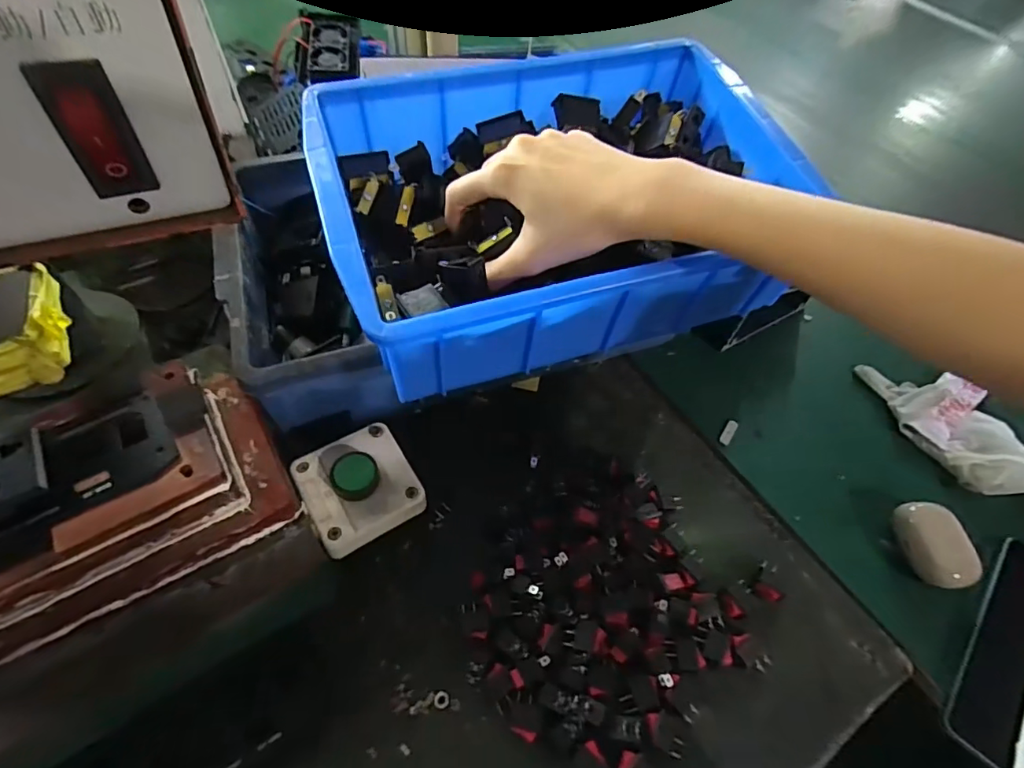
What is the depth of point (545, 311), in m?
0.297
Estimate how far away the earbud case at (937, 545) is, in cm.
37.8
